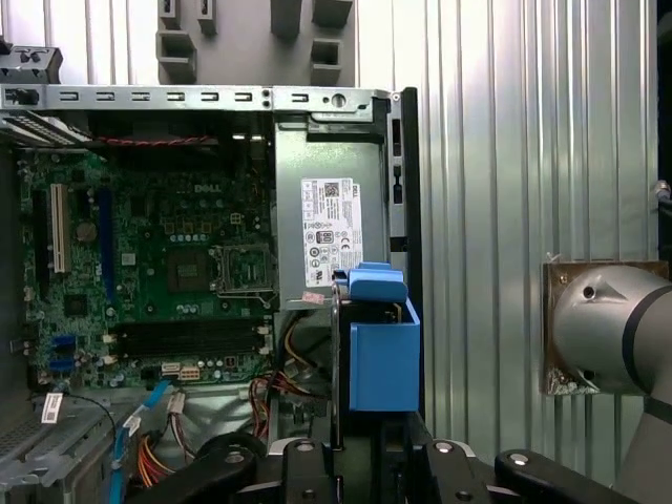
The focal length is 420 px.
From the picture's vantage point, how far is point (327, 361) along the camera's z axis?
1.483 ft

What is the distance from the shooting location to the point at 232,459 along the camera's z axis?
10.3 centimetres

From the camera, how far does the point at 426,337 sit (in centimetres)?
47.8

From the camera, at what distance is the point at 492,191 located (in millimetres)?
484

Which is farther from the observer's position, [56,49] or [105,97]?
[56,49]

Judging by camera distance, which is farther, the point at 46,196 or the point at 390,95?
the point at 46,196

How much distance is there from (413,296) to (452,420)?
261mm

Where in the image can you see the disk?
(382,352)

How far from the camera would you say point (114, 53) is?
1.384ft

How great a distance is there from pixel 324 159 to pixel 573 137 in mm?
361

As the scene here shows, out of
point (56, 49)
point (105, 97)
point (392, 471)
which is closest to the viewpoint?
point (392, 471)

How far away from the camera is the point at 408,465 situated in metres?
0.12

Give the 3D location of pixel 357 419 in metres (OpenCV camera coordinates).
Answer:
(0.007, 0.049, 0.127)

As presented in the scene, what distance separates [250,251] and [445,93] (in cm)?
28.4

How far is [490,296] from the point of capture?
0.49 m

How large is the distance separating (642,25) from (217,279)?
589mm

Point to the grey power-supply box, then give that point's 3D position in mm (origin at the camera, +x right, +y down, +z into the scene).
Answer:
[331,226], at (-4, -23, 301)

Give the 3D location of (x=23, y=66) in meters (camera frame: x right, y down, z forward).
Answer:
(-0.224, -0.137, 0.294)

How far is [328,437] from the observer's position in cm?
12.7
